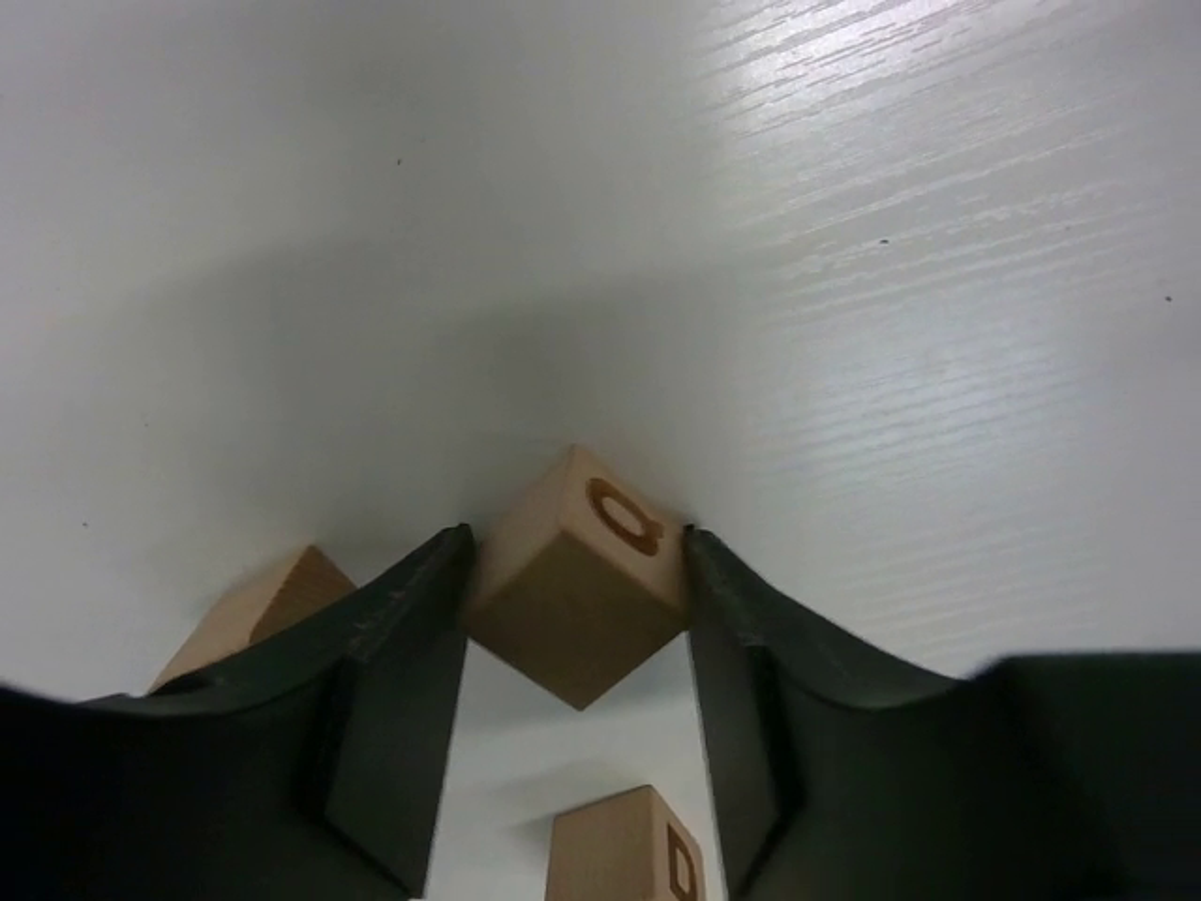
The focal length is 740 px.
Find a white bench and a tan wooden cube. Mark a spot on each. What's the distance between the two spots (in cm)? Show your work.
White bench: pixel (845, 228), depth ≈ 12.1 cm
Tan wooden cube: pixel (573, 612), depth ≈ 12.1 cm
Difference across the image ≈ 7.8 cm
Depth difference = 12.1 - 12.1 = 0.0 cm
Total distance = sqrt(difference across the image^2 + depth difference^2) = sqrt(7.8^2 + 0.0^2) = 7.8 cm
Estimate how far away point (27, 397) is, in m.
0.14
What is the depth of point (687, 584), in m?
0.13
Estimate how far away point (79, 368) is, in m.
0.14
